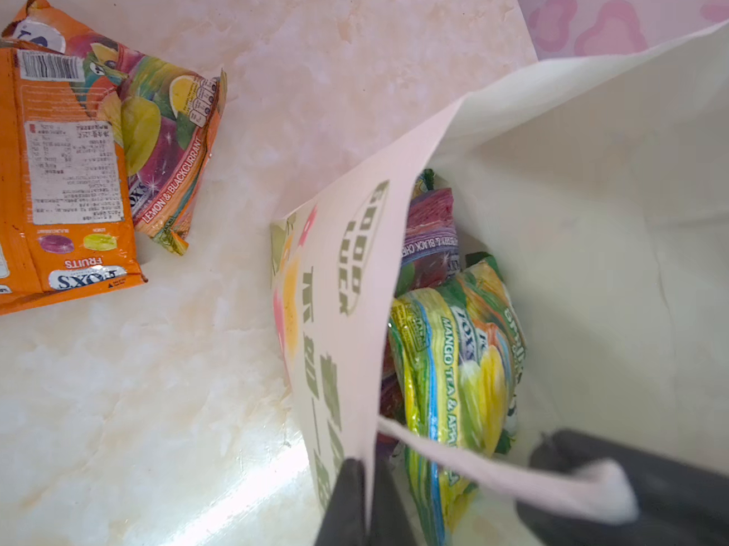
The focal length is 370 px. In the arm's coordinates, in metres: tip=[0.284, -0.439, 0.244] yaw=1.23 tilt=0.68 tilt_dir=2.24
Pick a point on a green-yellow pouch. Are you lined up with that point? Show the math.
Green-yellow pouch: pixel (459, 359)
Spot straight below the gripper: (245, 358)
Offset right in the picture ~ 0.086 m
Offset up in the picture ~ 0.014 m
Picture right, in the arm's axes = (cos(yaw), sin(yaw)) = (cos(1.23), sin(1.23)) = (0.334, 0.942)
Picture up, in the arm's axes = (-sin(yaw), cos(yaw)) = (-0.942, 0.334)
Move = offset right * picture right + offset up * picture up = 0.086 * (0.334, 0.942) + 0.014 * (-0.942, 0.334) = (0.016, 0.086) m
Goal = tip + move = (0.284, -0.439) + (0.016, 0.086) = (0.300, -0.353) m
Distance to move = sqrt(0.016**2 + 0.086**2) = 0.087 m
Lined up (within 0.02 m)? 0.087 >= 0.02, so no
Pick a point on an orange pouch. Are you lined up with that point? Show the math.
Orange pouch: pixel (8, 174)
Spot straight below the gripper: (245, 358)
Offset right in the picture ~ -0.145 m
Offset up in the picture ~ 0.114 m
Picture right, in the arm's axes = (cos(yaw), sin(yaw)) = (cos(1.23), sin(1.23)) = (0.334, 0.942)
Picture up, in the arm's axes = (-sin(yaw), cos(yaw)) = (-0.942, 0.334)
Move = offset right * picture right + offset up * picture up = -0.145 * (0.334, 0.942) + 0.114 * (-0.942, 0.334) = (-0.156, -0.099) m
Goal = tip + move = (0.284, -0.439) + (-0.156, -0.099) = (0.128, -0.538) m
Distance to move = sqrt((-0.156)**2 + (-0.099)**2) = 0.185 m
Lined up (within 0.02 m)? 0.185 >= 0.02, so no
